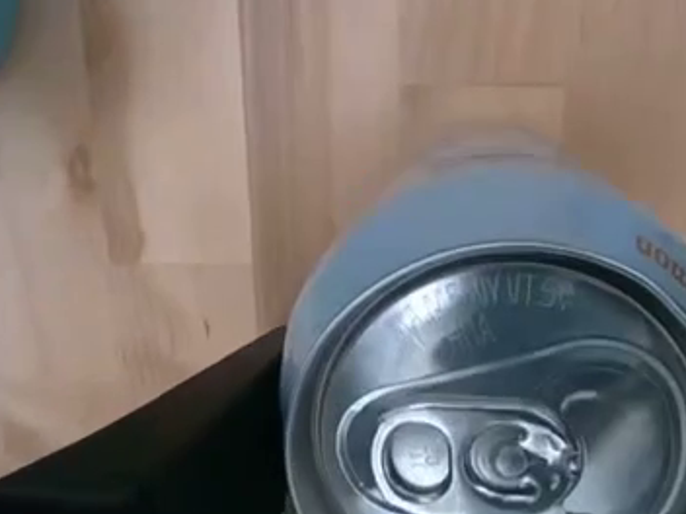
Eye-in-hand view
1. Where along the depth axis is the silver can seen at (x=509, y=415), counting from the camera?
Roughly 7.4 centimetres.
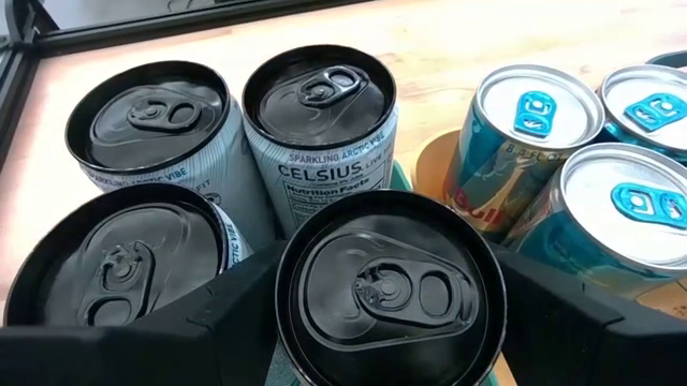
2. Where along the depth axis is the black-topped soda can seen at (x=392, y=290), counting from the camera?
Roughly 8.0 centimetres.
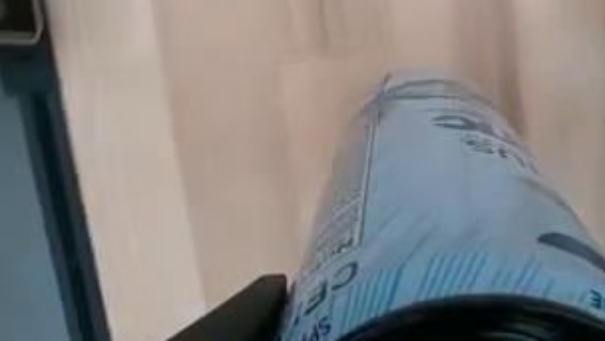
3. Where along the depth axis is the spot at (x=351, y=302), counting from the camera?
Roughly 7.7 centimetres.
